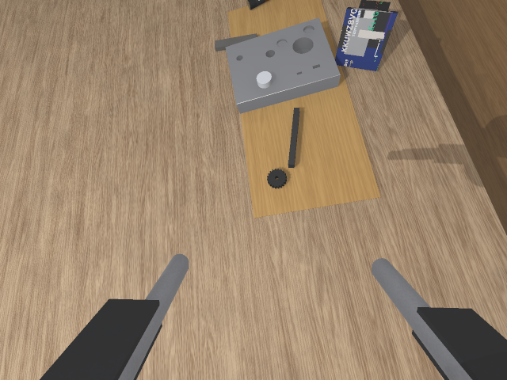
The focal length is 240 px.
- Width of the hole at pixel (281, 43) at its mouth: 20 millimeters
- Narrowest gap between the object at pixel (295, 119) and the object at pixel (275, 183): 12 millimeters
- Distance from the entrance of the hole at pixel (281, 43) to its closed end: 4 millimeters
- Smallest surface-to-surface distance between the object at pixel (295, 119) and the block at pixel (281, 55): 30 millimeters
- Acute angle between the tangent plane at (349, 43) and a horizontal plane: 64°
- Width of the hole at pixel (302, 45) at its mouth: 39 millimeters
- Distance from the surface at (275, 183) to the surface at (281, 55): 251 millimeters
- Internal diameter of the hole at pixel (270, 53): 18 millimeters
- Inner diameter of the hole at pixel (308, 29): 20 millimeters
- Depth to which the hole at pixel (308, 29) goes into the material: 6 millimeters
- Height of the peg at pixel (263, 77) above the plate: 12 millimeters
